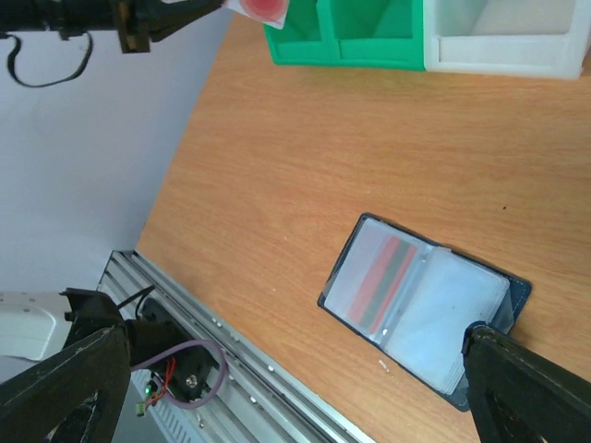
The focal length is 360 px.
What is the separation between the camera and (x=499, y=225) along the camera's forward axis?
0.914 ft

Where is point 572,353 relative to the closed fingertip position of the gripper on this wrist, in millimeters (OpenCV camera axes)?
(177, 52, 133)

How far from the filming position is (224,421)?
40.4cm

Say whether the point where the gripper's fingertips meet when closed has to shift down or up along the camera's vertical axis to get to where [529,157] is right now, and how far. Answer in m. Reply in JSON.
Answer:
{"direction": "up", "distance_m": 0.081}

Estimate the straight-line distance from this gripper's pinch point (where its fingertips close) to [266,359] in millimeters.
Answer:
324

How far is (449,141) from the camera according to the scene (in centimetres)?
32.7

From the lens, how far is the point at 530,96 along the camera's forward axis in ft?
0.96

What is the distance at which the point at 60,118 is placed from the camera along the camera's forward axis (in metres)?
0.62

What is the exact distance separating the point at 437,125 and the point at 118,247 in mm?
656

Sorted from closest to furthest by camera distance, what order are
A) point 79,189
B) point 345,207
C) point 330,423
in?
1. point 330,423
2. point 345,207
3. point 79,189

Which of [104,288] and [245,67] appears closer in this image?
[245,67]

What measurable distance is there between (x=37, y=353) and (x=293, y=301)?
27.4 centimetres

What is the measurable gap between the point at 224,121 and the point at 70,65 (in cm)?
28.4

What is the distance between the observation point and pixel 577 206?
0.817 feet

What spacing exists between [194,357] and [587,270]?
1.349 feet

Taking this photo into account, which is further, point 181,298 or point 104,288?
point 104,288

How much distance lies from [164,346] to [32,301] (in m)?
0.16

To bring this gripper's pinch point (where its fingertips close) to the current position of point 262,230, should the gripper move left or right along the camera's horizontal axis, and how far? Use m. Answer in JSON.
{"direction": "left", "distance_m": 0.039}

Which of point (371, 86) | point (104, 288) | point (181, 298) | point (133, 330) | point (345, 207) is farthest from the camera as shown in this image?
point (104, 288)

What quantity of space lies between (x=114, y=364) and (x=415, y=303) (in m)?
0.25

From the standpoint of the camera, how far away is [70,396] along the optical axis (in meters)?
0.07

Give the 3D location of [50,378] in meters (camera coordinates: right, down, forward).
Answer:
(-0.045, 0.030, 0.067)

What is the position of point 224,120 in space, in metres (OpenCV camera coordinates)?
(-0.113, -0.164, 0.603)

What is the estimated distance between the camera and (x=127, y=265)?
681 millimetres

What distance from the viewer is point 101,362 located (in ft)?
0.27

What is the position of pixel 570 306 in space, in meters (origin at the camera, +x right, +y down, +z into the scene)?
(0.182, 0.058, 0.236)
